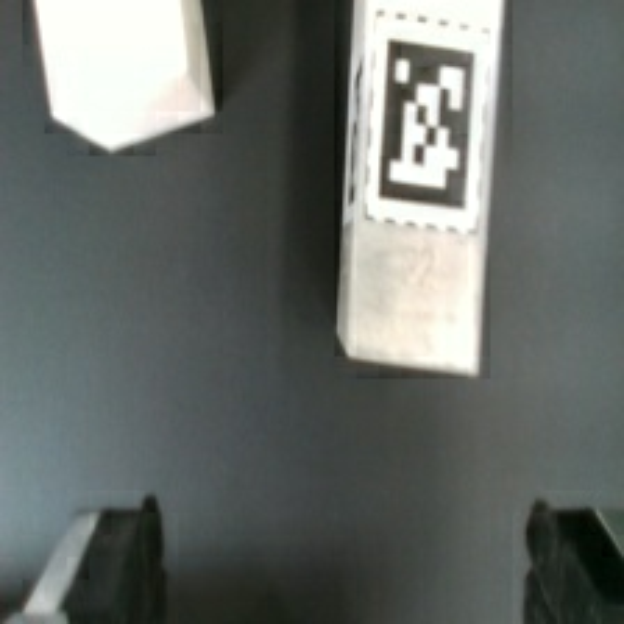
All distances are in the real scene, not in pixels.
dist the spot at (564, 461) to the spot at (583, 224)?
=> That's roughly 4.0 centimeters.
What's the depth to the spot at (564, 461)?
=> Somewhere near 13.3 centimeters.
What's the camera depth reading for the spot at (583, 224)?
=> Depth: 13.1 centimeters.
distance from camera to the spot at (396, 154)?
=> 9.8 centimeters, roughly.
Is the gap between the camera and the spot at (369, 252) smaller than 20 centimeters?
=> yes
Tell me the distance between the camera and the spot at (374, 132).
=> About 9.7 centimeters.
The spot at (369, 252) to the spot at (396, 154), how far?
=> It's about 1.4 centimeters.
